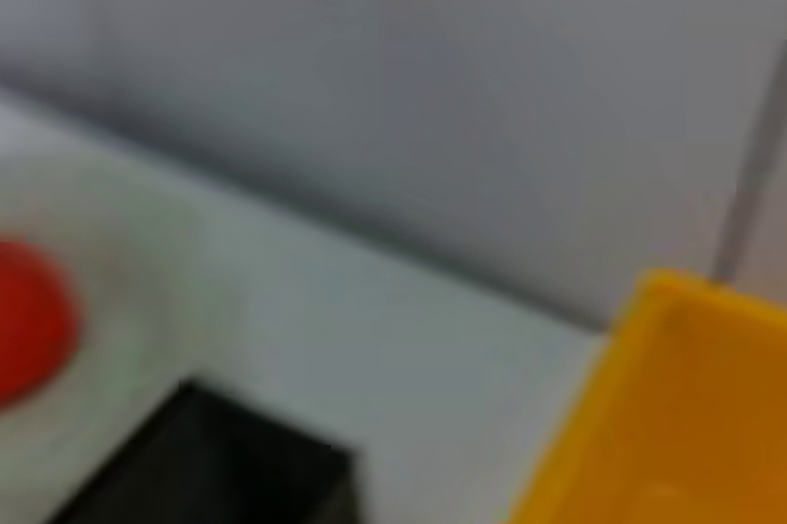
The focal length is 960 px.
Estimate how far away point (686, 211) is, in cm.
43.8
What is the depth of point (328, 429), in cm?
44.2
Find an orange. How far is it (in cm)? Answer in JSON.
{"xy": [16, 326], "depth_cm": 42.6}
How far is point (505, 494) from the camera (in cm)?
42.1
